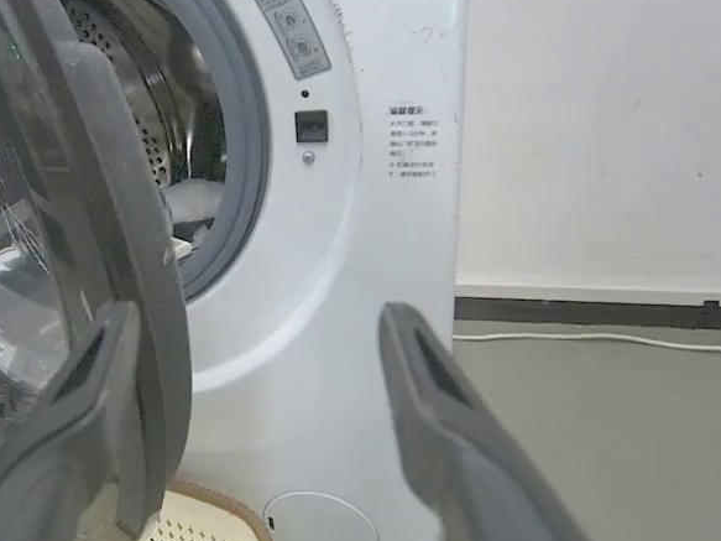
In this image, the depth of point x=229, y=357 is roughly 20.5 inches.
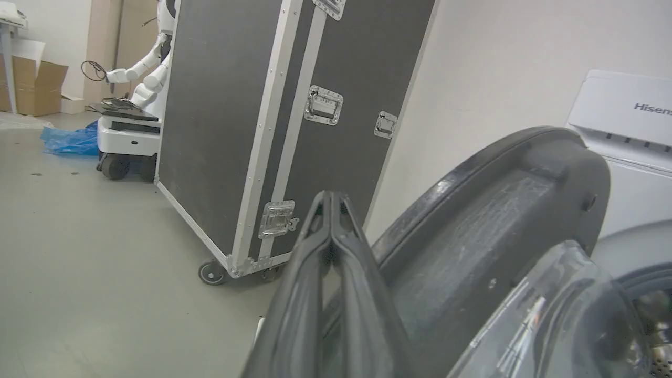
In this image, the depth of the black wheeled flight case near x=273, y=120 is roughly 26.7 inches.
